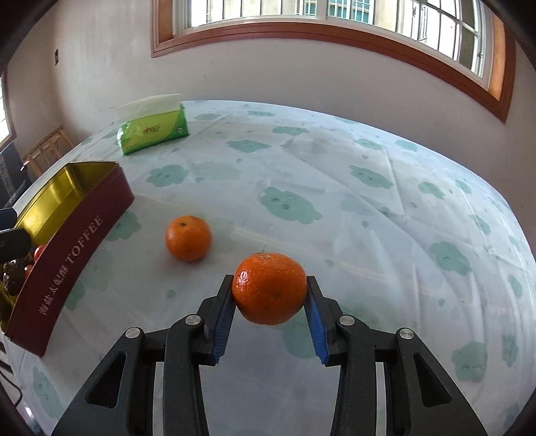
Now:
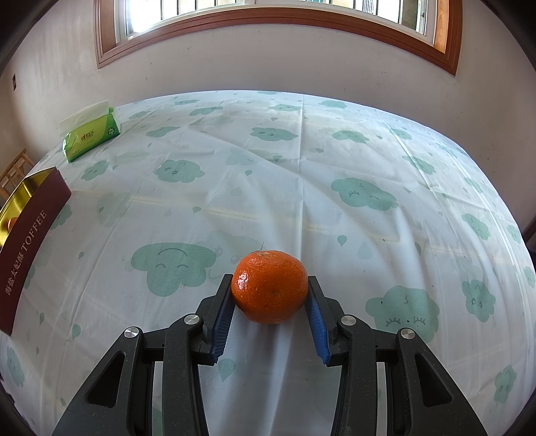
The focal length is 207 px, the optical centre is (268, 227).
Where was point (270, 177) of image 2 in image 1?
[386, 233]
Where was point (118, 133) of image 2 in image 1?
[187, 134]
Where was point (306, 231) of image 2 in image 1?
[420, 294]
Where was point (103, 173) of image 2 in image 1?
[180, 183]
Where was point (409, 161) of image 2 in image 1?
[474, 220]
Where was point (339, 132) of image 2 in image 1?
[422, 183]
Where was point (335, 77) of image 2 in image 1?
[400, 111]
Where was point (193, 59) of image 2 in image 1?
[259, 66]
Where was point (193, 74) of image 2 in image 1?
[258, 82]
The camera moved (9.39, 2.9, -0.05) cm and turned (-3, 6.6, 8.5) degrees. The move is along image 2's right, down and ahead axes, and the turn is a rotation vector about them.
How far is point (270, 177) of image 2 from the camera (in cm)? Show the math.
Match in image 1: (386, 233)
Lens distortion: too large to triangulate
Depth by eye: about 19.8 cm
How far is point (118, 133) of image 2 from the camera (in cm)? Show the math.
Match in image 1: (187, 134)
Lens distortion: too large to triangulate
Depth by eye: about 30.4 cm
